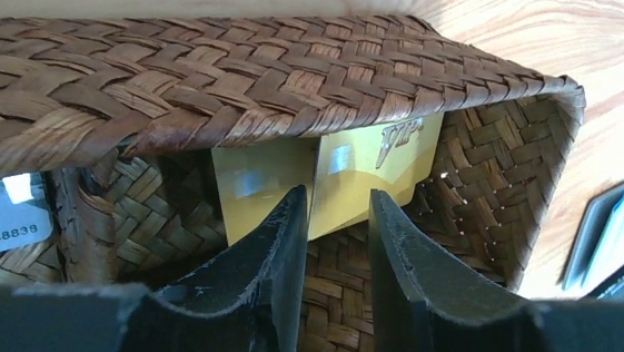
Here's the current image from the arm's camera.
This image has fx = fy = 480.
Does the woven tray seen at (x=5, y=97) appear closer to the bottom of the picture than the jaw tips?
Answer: no
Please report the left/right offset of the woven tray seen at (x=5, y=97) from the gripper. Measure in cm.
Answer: left by 5.5 centimetres
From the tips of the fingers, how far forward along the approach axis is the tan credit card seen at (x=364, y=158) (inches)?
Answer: 1.0 inches
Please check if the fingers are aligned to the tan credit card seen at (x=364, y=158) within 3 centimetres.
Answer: yes
